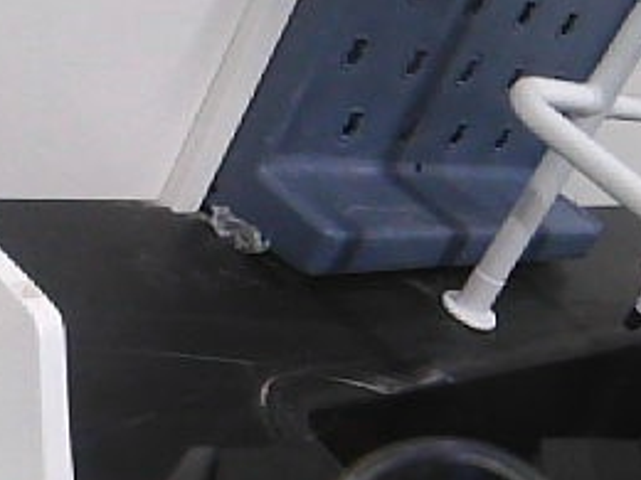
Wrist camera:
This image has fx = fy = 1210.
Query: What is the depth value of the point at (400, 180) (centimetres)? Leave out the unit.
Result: 92.4
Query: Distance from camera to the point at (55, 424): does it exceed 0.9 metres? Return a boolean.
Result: False
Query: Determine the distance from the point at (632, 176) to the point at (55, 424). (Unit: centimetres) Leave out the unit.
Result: 36.8
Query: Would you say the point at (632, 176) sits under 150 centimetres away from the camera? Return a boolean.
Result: True
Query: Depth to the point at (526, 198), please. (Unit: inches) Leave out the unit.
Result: 33.1
